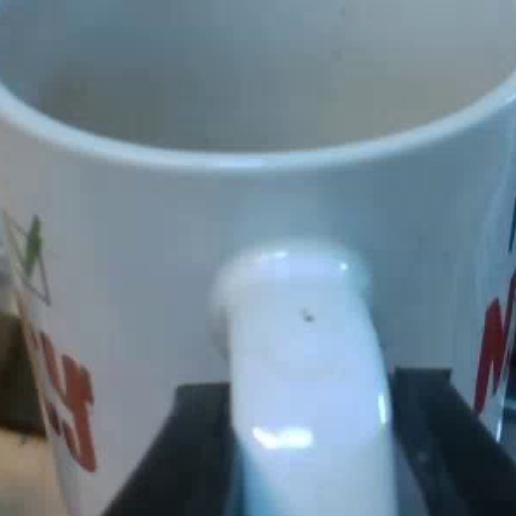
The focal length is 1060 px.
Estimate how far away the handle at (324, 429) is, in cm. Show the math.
Real size ~ 1.5 cm
Opposite edges: (237, 439), (389, 422)
Size in pixels = sqrt((389 - 237)**2 + (439 - 422)**2) = 153 px
Distance = focal length * real size / size in pixels = 1060 * 1.5 / 153 = 10.4 cm
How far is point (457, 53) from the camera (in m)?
0.173
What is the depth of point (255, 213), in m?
0.120
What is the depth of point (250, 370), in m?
0.104
